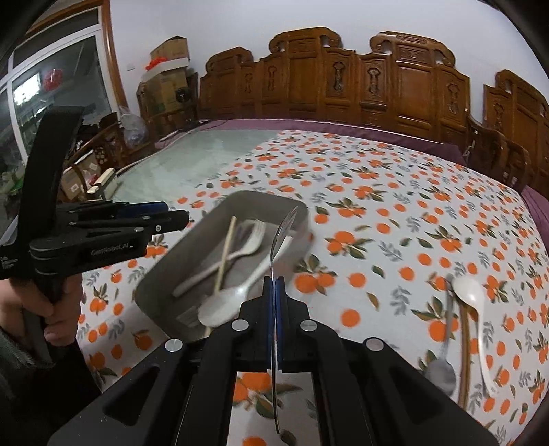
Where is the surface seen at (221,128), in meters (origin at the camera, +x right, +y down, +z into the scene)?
(-0.363, -0.721, 1.329)

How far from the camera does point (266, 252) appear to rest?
272 millimetres

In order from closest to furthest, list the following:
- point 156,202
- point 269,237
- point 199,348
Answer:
point 199,348 → point 156,202 → point 269,237

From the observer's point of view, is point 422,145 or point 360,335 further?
point 422,145

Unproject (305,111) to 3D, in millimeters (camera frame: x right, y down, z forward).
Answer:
(211, -776, 1200)

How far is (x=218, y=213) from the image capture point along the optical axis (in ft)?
0.925

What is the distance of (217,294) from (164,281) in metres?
0.068

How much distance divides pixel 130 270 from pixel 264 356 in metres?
0.311

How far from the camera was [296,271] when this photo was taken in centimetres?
24.8

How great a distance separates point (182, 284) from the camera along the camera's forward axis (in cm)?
24.5

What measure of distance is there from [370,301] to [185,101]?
192.2 cm

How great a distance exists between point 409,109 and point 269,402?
1.319 metres

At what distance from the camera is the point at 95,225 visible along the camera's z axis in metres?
0.105

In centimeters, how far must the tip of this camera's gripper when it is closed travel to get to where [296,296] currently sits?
10.3

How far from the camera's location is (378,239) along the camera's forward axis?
0.266 meters

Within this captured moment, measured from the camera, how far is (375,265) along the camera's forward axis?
0.777 feet

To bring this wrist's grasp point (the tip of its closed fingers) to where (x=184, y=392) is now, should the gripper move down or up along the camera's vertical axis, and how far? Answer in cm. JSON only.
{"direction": "down", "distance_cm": 2.0}

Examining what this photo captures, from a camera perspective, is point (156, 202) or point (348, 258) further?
point (348, 258)

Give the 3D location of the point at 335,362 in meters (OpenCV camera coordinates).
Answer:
(0.020, 0.042, 0.057)

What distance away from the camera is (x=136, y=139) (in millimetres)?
1428

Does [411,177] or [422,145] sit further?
[422,145]

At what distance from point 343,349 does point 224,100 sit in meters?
1.892

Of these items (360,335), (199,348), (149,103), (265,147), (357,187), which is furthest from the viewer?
(149,103)

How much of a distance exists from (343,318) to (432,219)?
236mm

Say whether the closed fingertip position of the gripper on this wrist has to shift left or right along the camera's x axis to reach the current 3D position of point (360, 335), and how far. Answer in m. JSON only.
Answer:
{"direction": "right", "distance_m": 0.084}

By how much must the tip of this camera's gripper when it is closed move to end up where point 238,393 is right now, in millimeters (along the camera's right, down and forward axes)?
(-33, 111, 21)

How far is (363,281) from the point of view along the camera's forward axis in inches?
8.78
